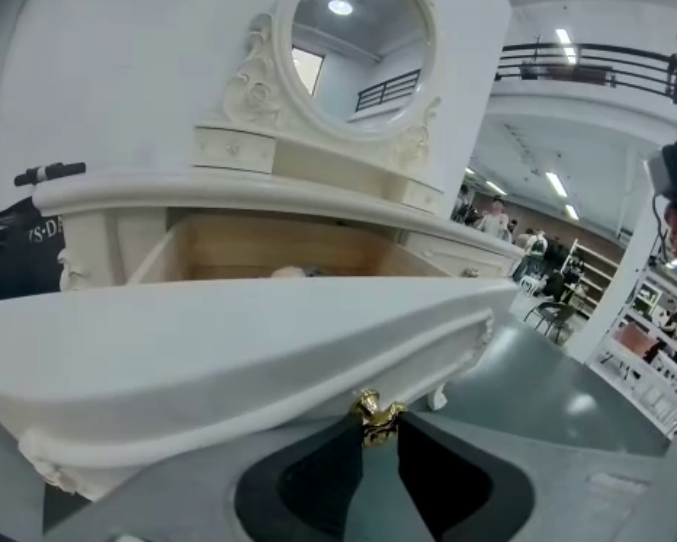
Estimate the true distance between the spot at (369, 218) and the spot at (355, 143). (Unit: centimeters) 44.1 cm.
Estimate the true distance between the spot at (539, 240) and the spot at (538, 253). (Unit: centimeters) 31.0 cm.
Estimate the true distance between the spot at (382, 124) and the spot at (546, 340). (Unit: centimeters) 265.4 cm.
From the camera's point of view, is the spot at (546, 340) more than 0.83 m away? Yes.
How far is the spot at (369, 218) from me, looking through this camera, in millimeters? 302 mm.
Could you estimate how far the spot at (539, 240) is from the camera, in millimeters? 3748 mm.
